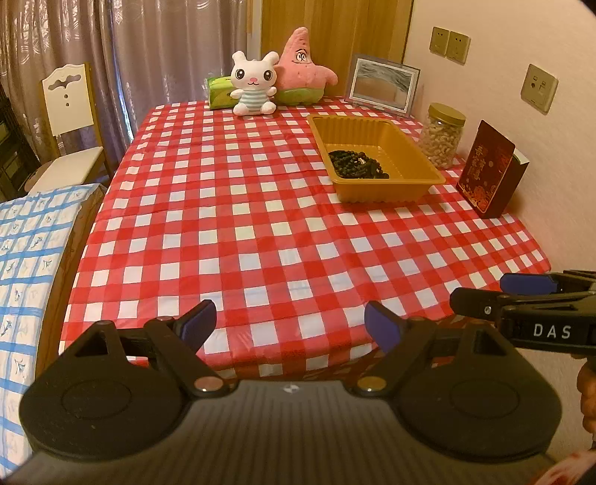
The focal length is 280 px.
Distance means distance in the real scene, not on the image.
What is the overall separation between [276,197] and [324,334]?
0.818ft

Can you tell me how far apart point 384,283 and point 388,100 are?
2.164 feet

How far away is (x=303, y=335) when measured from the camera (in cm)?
29.3

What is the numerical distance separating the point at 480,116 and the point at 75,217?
127.2cm

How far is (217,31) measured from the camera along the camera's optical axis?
1210 mm

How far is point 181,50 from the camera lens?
125.5 cm

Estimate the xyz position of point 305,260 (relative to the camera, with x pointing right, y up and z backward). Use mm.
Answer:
(20, -32, -370)

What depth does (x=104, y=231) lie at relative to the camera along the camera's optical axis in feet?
1.234

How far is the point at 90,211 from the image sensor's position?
849 mm

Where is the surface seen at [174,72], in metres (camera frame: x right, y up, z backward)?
(-0.691, 0.968, -1.334)

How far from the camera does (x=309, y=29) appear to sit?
0.672 metres

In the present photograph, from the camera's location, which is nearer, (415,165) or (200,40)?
(415,165)

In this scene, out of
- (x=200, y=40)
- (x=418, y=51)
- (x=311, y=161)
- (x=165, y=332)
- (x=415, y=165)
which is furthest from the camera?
(x=200, y=40)

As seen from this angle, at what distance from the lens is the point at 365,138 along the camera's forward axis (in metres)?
0.599

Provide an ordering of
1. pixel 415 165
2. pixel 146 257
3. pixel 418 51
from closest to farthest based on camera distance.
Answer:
pixel 146 257
pixel 415 165
pixel 418 51

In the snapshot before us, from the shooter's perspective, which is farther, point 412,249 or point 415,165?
point 415,165

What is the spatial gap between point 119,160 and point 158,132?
1.348 meters

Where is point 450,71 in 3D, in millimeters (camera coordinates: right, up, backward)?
(451, 468, -588)

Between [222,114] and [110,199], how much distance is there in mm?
407

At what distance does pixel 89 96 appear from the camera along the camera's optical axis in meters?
1.041

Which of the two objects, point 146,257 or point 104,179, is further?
point 104,179

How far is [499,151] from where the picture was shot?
0.376m

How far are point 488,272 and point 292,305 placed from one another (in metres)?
0.317
